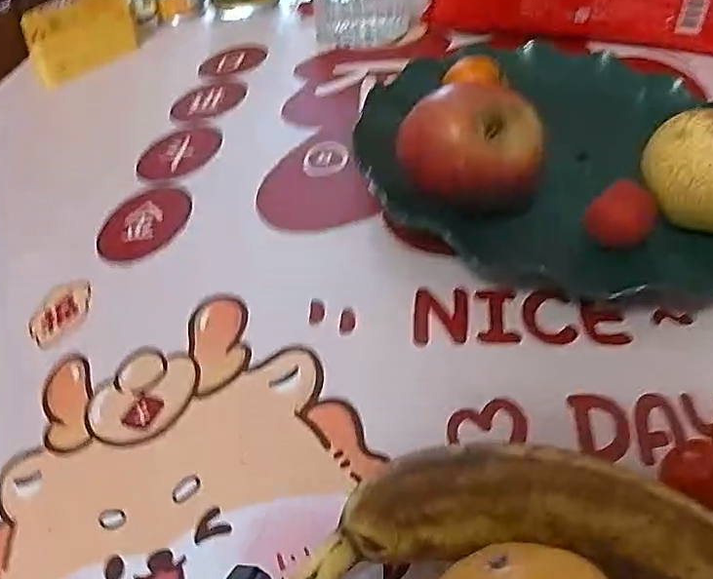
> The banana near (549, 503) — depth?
Around 0.155 m
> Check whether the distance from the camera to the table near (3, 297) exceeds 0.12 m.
Yes
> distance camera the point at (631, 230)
Around 0.246 m
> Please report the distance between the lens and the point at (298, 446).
Around 0.214 m
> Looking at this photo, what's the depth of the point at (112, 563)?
Around 0.188 m
